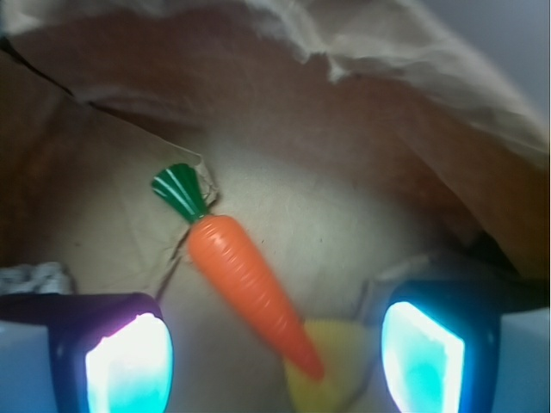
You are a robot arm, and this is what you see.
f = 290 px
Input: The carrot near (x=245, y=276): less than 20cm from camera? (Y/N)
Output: Y
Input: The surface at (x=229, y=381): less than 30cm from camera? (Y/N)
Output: Y
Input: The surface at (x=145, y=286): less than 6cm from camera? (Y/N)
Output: N
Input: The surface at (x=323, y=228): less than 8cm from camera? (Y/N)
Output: N
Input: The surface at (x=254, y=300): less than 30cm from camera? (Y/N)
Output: Y
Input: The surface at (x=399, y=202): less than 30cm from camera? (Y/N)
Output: Y
